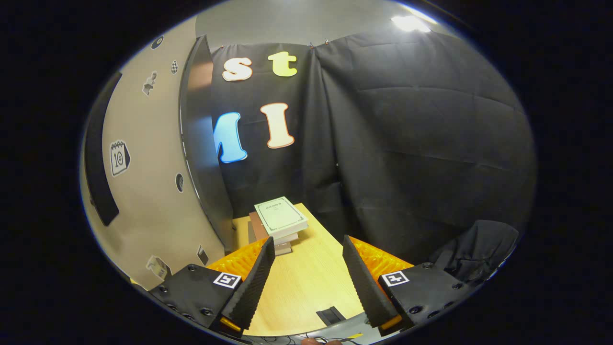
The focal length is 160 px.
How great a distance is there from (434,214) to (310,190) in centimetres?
76.3

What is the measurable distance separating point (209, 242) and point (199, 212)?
94 mm

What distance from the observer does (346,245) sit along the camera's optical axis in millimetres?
129

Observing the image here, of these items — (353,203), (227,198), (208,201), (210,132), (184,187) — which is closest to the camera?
(184,187)

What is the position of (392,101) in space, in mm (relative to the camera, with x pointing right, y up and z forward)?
(408, 405, 571)

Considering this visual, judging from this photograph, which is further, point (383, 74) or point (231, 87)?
point (231, 87)

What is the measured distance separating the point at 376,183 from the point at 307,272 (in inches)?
22.56

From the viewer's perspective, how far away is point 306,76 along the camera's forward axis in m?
0.84

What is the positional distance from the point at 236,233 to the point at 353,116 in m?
0.92

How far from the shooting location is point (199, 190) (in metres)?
0.33

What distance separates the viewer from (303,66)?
829 millimetres

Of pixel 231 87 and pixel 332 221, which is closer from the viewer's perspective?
pixel 231 87

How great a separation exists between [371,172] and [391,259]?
712 mm

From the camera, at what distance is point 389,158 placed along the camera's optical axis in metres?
0.66

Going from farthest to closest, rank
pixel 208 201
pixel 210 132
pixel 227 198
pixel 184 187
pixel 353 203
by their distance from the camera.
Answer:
pixel 353 203
pixel 227 198
pixel 210 132
pixel 208 201
pixel 184 187

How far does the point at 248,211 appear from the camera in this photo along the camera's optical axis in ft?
2.88

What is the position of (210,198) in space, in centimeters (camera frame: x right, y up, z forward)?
(-30.0, -7.9, 40.4)

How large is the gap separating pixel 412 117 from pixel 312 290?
2.858 feet

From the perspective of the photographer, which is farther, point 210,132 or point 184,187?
point 210,132

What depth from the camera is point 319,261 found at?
491 millimetres

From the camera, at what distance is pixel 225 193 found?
0.63m

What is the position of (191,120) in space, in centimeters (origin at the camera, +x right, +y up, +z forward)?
(-31.7, 17.1, 30.2)

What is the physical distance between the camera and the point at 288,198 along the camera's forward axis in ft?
3.23
